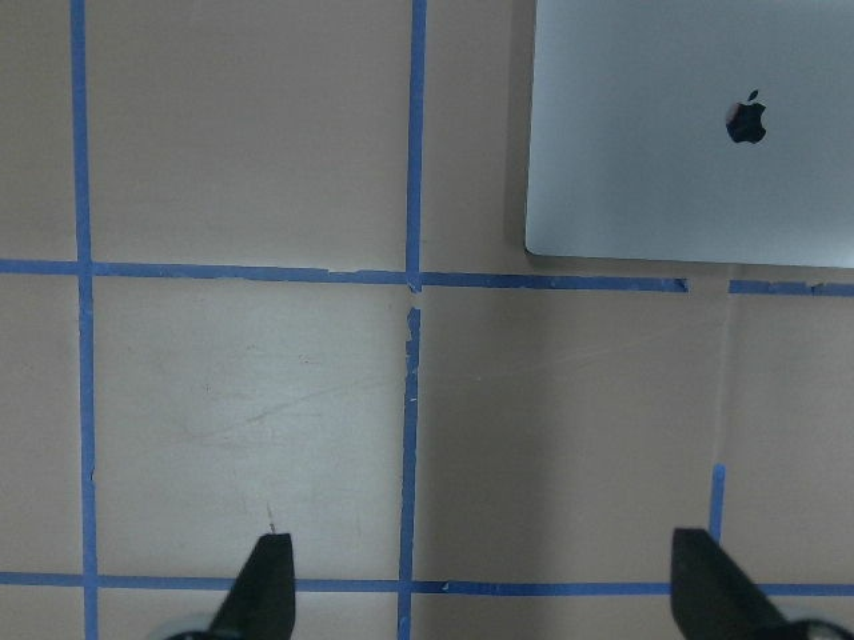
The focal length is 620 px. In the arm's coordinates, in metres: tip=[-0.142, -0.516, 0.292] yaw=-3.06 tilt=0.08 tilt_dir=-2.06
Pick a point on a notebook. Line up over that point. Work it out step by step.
Notebook: pixel (667, 160)
Going straight down, the gripper lands at: (433, 379)
Error right in the picture ≈ 0.171 m
Error up in the picture ≈ 0.158 m
Picture right, in the arm's axes = (cos(yaw), sin(yaw)) = (cos(-3.06), sin(-3.06)) = (-0.997, -0.082)
Picture up, in the arm's axes = (-sin(yaw), cos(yaw)) = (0.082, -0.997)
Move = error right * picture right + error up * picture up = 0.171 * (-0.997, -0.082) + 0.158 * (0.082, -0.997) = (-0.158, -0.172) m
Target = tip + move = (-0.142, -0.516) + (-0.158, -0.172) = (-0.300, -0.688) m
Distance to move = sqrt((-0.158)^2 + (-0.172)^2) = 0.234 m
Lined up before moving (within 0.02 m)? 0.234 >= 0.02, so no
